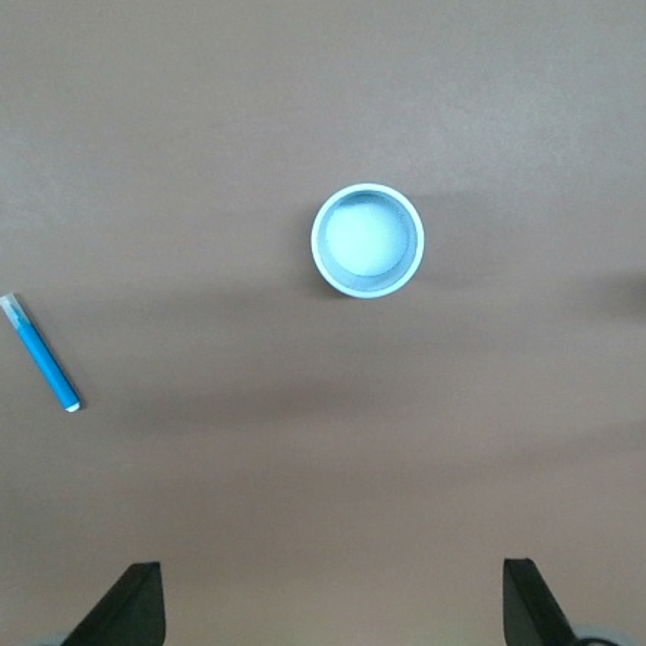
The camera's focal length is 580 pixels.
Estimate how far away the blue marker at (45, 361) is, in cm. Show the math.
Physical size ≈ 13.1 cm
Edges: (5, 296), (75, 410)
Apparent size = √((75 - 5)² + (410 - 296)²) = 134 px
Depth = focal length × physical size / apparent size = 580 × 13.1 / 134 = 56.7 cm
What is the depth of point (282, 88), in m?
0.52
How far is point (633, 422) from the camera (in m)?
0.59
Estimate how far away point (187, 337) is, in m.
0.58
